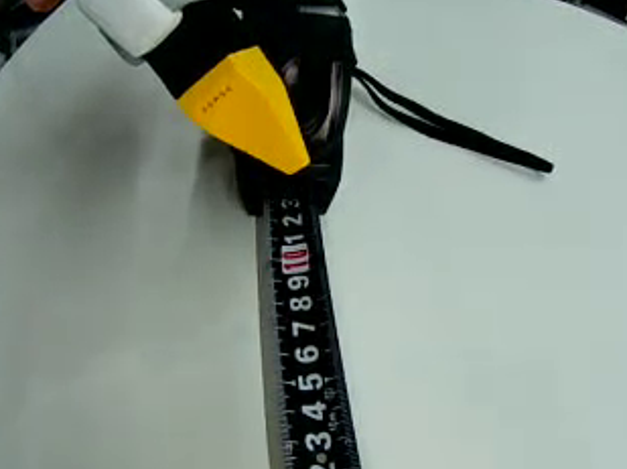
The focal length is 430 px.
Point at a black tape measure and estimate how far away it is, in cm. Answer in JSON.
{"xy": [319, 447], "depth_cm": 12.3}
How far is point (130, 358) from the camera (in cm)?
14.2
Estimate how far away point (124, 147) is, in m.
0.198
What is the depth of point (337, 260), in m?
0.175
